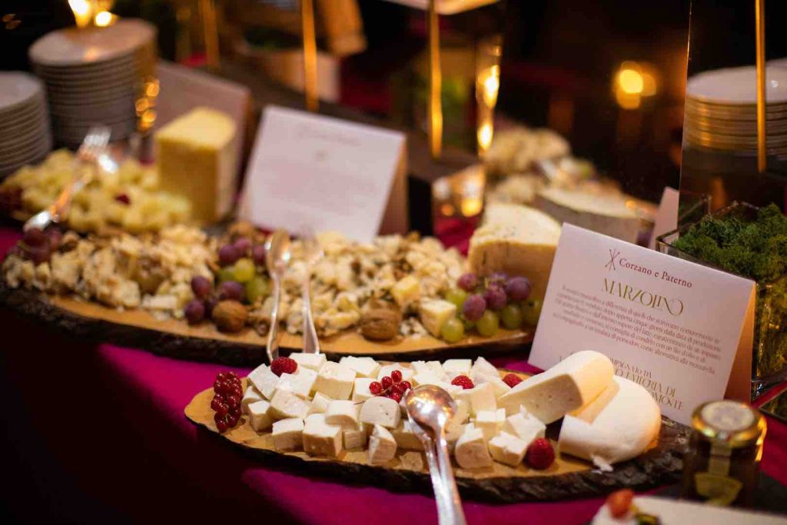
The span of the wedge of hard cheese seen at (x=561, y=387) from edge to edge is 0.04m.
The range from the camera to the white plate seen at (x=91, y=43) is 1.74m.
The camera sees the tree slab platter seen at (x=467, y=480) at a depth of 1.04m.
